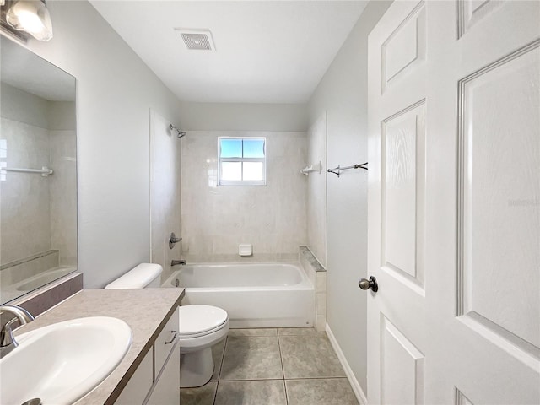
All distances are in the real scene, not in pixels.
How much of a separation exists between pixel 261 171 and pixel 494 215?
2.97 m

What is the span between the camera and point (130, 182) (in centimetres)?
192

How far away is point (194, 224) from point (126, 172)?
1517mm

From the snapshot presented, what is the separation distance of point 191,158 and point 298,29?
2.04 m

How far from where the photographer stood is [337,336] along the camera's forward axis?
2.11 meters

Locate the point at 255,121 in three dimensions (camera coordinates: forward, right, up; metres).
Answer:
(3.32, -0.19, 1.05)

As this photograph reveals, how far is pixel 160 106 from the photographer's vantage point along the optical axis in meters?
2.56

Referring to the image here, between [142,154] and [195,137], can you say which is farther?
[195,137]

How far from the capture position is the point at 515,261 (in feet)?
1.61

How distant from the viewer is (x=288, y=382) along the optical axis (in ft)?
5.98

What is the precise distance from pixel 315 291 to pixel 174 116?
2.49 m

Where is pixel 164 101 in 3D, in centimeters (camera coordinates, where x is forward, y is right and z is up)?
(268, -110, 106)

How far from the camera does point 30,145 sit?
110cm

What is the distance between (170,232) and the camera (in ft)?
9.33

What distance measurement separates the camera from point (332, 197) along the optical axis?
7.27 ft

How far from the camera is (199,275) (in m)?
3.16

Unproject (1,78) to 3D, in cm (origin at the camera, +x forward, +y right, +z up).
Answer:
(96, -101, 47)

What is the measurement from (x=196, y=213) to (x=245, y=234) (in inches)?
27.0

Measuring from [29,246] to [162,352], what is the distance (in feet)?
2.42

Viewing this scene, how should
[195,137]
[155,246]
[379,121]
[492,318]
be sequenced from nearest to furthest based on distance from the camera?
[492,318] < [379,121] < [155,246] < [195,137]

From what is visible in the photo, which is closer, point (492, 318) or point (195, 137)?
point (492, 318)

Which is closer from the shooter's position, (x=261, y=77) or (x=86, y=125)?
(x=86, y=125)

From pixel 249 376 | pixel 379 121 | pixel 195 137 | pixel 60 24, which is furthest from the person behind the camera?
pixel 195 137
